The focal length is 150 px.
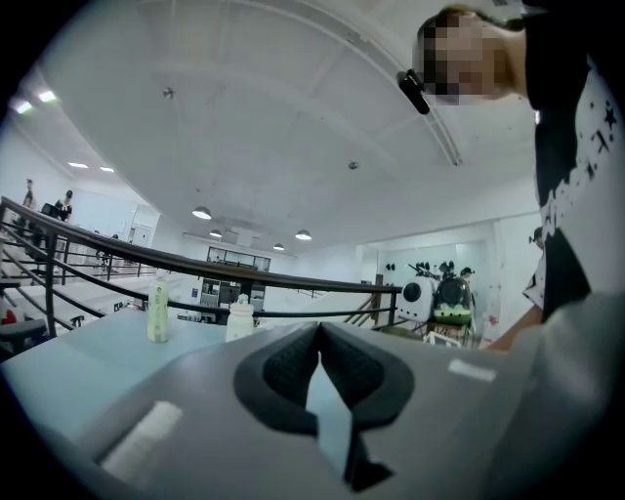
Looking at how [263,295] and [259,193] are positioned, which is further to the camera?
[263,295]

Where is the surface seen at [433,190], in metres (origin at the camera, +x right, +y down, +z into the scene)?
(2.547, -1.275, 2.606)

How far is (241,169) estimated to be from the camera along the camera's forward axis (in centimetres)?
338.9

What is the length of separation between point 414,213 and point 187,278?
9270 mm

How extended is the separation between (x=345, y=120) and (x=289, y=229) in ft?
16.86

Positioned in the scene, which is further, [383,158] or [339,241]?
[339,241]

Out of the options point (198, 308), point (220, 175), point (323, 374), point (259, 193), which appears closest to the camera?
point (323, 374)

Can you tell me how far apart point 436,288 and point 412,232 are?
7.227 ft

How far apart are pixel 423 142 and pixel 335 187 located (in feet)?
8.18

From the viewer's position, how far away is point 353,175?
3.48m

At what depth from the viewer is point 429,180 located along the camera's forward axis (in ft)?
8.84

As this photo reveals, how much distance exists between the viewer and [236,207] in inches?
202.73

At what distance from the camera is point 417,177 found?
9.654 feet

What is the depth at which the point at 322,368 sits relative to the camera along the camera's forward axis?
375 mm

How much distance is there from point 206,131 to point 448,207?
5.13 meters

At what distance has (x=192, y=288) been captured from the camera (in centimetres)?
595.5

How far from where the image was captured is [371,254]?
5676 mm

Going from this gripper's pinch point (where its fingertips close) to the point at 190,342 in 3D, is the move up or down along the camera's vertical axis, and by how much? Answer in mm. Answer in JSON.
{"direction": "down", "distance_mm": 248}

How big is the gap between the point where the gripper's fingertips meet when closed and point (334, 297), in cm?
304.0

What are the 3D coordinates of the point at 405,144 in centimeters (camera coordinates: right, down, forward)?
(175.7, -207.5, 227.6)

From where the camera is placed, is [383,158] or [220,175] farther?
[220,175]

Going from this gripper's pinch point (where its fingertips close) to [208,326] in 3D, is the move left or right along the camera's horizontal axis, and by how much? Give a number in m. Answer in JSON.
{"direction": "left", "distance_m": 0.476}

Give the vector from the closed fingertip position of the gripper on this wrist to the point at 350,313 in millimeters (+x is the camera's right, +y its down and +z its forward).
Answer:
(255, 457, 975)

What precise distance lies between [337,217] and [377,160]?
8.140ft

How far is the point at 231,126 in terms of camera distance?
2152 mm

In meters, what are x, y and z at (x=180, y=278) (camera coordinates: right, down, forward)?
(-6.370, 1.394, 5.364)

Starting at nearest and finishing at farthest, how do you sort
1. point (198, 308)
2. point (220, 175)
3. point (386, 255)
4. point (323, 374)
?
1. point (323, 374)
2. point (198, 308)
3. point (220, 175)
4. point (386, 255)
